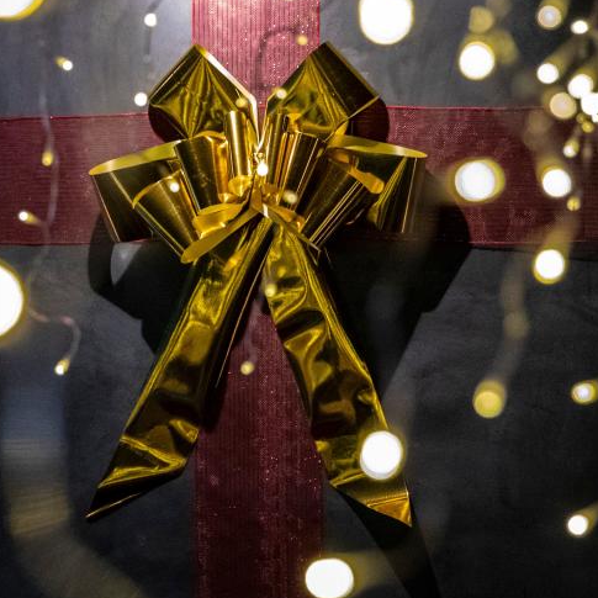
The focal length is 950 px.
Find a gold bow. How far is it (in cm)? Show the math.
Position in the image: (245, 239)
Opposite edges: (286, 487), (319, 47)
Size in pixels = √((319 - 286)² + (487 - 47)²) = 441 px
Real size ≈ 40.8 cm
Distance = focal length · real size / size in pixels = 950 · 40.8 / 441 = 87.9 cm
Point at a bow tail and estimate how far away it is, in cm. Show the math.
Position in the image: (185, 372)
Opposite edges: (94, 518), (262, 220)
Size in pixels = √((262 - 94)² + (518 - 220)²) = 342 px
Real size ≈ 32.4 cm
Distance = focal length · real size / size in pixels = 950 · 32.4 / 342 = 90.0 cm
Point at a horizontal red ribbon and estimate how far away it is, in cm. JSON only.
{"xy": [17, 172], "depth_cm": 93.2}
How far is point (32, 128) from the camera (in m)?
0.930
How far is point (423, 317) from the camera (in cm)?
90.9
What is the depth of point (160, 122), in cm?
90.7
